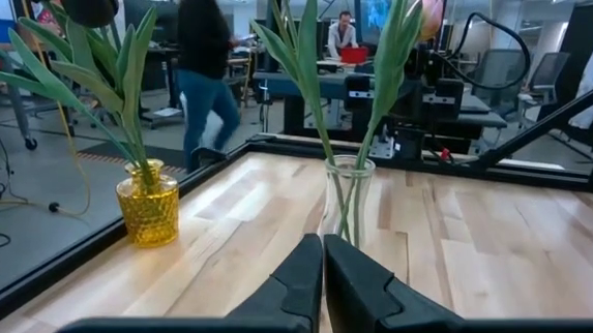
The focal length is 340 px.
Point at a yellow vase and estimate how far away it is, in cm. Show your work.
Pixel: (148, 200)
Edge pixels: (121, 209), (178, 197)
Apparent size = √((178 − 121)² + (209 − 197)²) = 58 px
Physical size ≈ 6.8 cm
Depth = focal length × physical size ÷ apparent size = 340 × 6.8 ÷ 58 = 39.9 cm
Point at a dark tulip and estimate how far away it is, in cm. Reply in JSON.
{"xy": [90, 19], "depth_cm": 22.8}
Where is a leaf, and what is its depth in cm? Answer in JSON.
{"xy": [79, 73], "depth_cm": 26.0}
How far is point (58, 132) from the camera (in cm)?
391.3
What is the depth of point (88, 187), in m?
2.592
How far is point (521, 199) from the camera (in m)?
0.597
